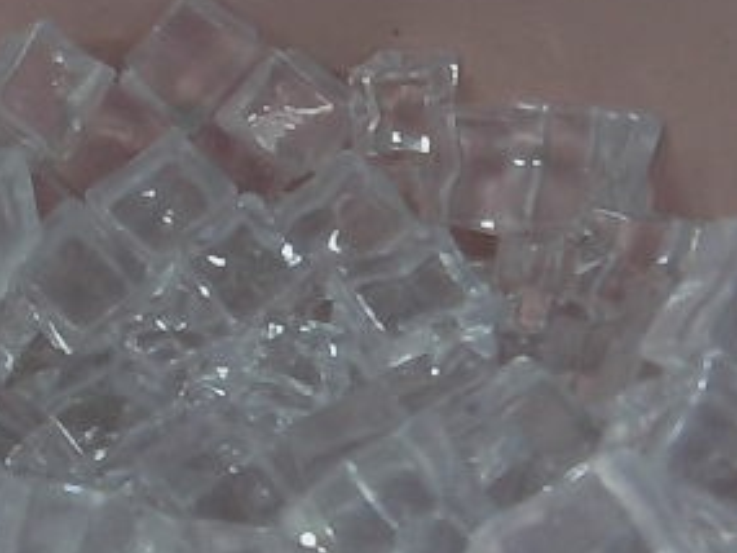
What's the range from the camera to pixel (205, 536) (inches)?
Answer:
roughly 6.3 in
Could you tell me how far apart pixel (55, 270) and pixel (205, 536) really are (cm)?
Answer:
roughly 7.2 cm
